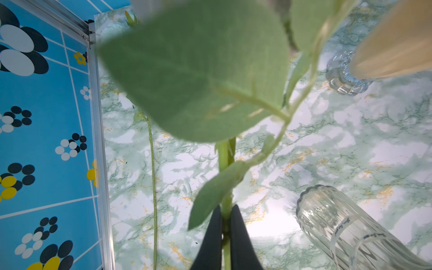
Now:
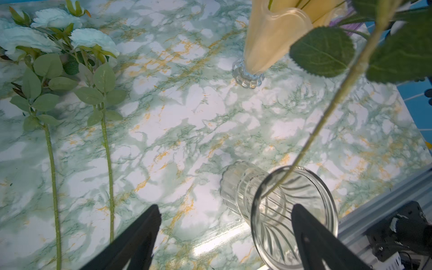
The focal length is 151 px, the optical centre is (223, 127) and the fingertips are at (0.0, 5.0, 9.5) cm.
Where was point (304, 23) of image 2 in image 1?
out of view
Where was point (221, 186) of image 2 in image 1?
[300, 208]
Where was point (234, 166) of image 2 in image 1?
[318, 191]
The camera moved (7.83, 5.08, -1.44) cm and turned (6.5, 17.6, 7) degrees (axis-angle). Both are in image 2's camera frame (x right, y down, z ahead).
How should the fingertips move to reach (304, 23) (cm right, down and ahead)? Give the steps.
In image 1: out of view, so can't triangulate
Depth ~ 19.7 cm
Right of the camera ~ 10.6 cm
Down from the camera ~ -12.7 cm
From the fingertips = (right, down, depth) - fingertips = (10.6, -12.7, 19.7) - (0.0, 5.0, 9.5) = (10.6, -17.7, 10.2) cm
Between the fingers? no
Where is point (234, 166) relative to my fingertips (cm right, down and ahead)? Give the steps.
In image 1: (318, 191)
Lens distortion: small
Corrected for the turn = (318, 191) rotated by (-6.5, -17.6, -7) degrees = (272, 193)
Shift in x = 272 - 234 = 38 px
Pixels from centre = 272 - 223 = 49 px
Depth = (focal length * move right - pixels from centre * move ahead) / shift = (151 * 7.83 - 49 * (-1.44)) / 38 = (1182.33 - (-70.56)) / 38 = 1252.89 / 38 = 33.0 cm
Right of the camera ~ 2.5 cm
Down from the camera ~ 8.1 cm
From the fingertips = (right, down, depth) - fingertips = (2.5, 8.1, 33.0) - (0.0, 5.0, 9.5) = (2.5, 3.1, 23.5) cm
Between the fingers? no
